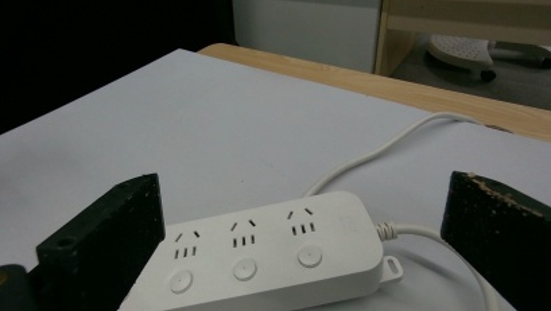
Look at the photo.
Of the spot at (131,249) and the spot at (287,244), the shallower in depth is the spot at (131,249).
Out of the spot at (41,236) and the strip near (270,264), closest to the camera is the strip near (270,264).
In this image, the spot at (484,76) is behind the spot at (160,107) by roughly 42.6 in.
